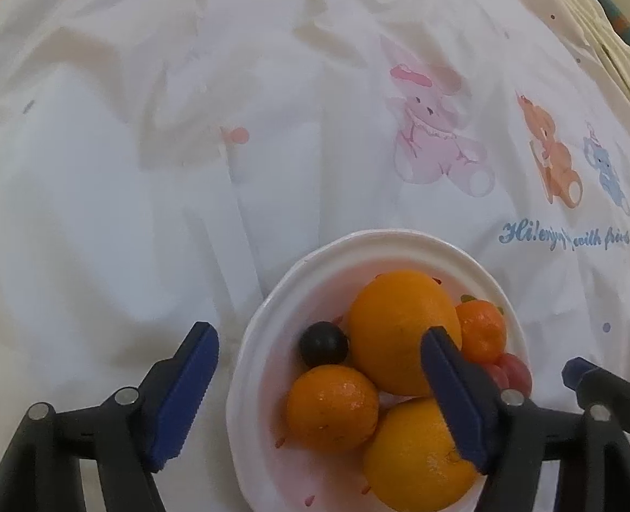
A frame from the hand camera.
**Question:** Find the distance between the dark grape at pixel x=323, y=343 and the camera. In cm, please.
**Answer:** The camera is 15.4 centimetres from the dark grape at pixel x=323, y=343.

**Question:** Does the gap between the lens and point x=134, y=98 exceed 7 centimetres? Reply YES or NO.
**Answer:** YES

**Question:** Which one is more distant from the lens: point x=45, y=361 or point x=521, y=220?
**Answer:** I'd go with point x=521, y=220.

**Question:** Say whether point x=149, y=326 is located less than 30 centimetres from the camera that shot this. Reply YES or NO.
**Answer:** YES

**Question:** distance camera point x=231, y=304
In cm, please.
**Answer:** About 15.3 centimetres.

